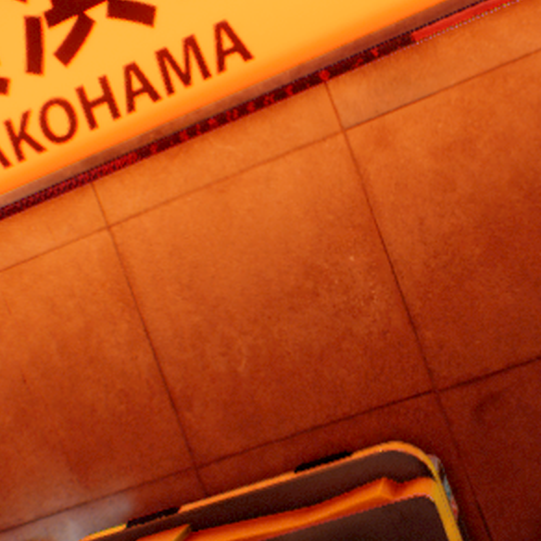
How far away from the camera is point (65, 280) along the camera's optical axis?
381 centimetres

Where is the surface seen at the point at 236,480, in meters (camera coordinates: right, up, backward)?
(-0.16, -1.22, -3.53)

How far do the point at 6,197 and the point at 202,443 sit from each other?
69.8 inches

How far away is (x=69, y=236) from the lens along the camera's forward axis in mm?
3785

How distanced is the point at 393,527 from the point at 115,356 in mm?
1955

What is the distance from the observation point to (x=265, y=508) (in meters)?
2.96

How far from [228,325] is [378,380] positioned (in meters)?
0.91

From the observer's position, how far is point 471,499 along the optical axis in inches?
121

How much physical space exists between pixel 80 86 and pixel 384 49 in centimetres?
166

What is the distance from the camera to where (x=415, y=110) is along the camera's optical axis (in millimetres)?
3042

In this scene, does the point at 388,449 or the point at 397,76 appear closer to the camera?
the point at 388,449

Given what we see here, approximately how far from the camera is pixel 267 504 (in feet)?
9.70

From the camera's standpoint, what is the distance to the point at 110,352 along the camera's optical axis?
3.75 metres

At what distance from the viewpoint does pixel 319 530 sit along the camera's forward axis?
8.72 feet

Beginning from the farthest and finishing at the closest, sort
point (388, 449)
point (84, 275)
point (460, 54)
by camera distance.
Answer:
point (84, 275) → point (460, 54) → point (388, 449)

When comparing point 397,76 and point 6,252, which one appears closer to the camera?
point 397,76

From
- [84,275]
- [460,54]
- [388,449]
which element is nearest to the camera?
[388,449]

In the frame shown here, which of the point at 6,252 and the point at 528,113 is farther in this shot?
the point at 6,252

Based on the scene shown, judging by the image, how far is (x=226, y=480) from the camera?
3549mm

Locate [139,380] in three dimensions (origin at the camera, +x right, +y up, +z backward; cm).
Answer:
(-72, -65, -369)

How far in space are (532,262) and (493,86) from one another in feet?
3.06

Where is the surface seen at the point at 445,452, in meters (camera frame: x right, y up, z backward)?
(0.97, -1.00, -3.10)

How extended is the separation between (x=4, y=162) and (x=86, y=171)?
499 mm
